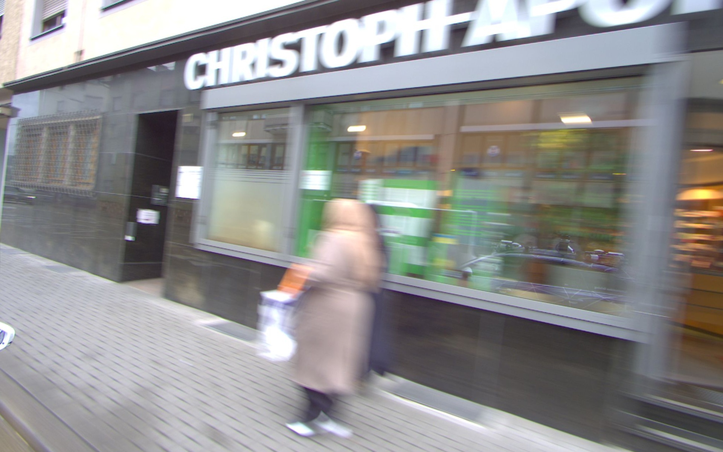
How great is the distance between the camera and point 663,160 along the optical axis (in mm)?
2676

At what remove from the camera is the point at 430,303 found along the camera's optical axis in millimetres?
3447

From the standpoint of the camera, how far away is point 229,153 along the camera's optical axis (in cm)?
550

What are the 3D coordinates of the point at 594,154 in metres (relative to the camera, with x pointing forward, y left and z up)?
(3.19, -1.98, 0.67)

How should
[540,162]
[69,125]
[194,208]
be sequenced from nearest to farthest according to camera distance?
[540,162]
[194,208]
[69,125]

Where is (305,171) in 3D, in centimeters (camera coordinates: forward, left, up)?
(444, 68, 75)

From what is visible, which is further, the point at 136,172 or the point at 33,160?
the point at 33,160

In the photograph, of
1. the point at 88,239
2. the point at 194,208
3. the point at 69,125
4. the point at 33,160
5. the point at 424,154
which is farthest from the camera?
the point at 33,160

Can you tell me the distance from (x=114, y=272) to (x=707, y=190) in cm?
1023

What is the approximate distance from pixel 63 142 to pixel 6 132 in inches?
140

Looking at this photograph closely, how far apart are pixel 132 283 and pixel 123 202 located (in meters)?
1.36

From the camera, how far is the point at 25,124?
8.75 m

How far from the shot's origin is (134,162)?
6414 mm

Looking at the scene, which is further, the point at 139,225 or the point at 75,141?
the point at 75,141

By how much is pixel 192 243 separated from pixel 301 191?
1855mm

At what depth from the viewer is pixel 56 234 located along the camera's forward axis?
7.73 meters

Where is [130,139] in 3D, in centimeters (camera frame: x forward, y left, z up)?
(641, 400, 161)

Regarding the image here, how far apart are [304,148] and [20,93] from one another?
9.27 metres

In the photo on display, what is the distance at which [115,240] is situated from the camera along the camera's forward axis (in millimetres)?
6424

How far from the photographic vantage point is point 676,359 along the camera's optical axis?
4438 mm

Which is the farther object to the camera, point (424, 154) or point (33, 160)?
point (33, 160)

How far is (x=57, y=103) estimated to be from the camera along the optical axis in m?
8.02

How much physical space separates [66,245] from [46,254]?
0.92 meters
